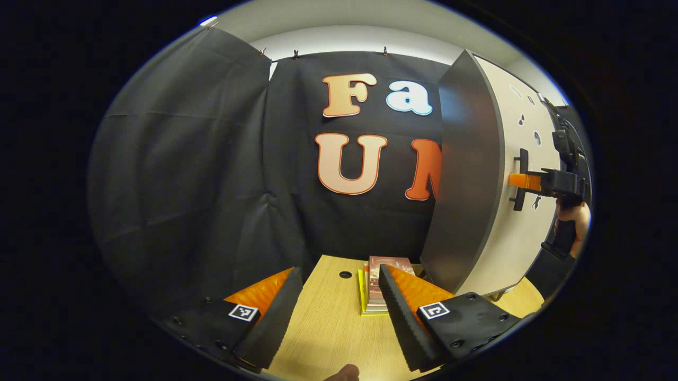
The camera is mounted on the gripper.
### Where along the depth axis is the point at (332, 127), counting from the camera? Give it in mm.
About 761 mm from the camera.

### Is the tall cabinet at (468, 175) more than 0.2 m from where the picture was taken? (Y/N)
Y

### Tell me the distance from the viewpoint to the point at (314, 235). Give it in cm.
The camera is 88.5 cm from the point at (314, 235).

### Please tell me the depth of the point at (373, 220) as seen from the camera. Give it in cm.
Close to 77.9 cm.

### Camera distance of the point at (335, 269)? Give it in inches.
Around 28.5 in.

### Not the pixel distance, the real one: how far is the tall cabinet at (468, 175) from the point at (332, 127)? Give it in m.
My estimate is 0.634 m.

